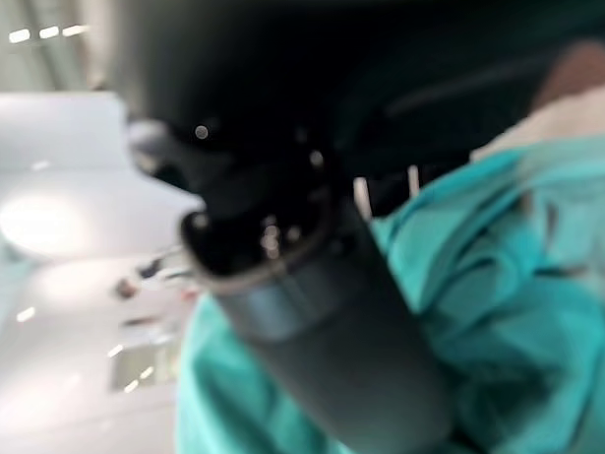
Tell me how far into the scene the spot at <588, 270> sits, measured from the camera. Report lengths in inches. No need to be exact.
4
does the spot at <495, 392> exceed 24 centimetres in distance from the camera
No.
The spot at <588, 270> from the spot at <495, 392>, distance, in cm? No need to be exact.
6
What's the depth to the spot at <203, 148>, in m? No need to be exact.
0.06
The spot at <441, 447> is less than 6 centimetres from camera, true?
No.
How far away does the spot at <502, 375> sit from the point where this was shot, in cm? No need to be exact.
10
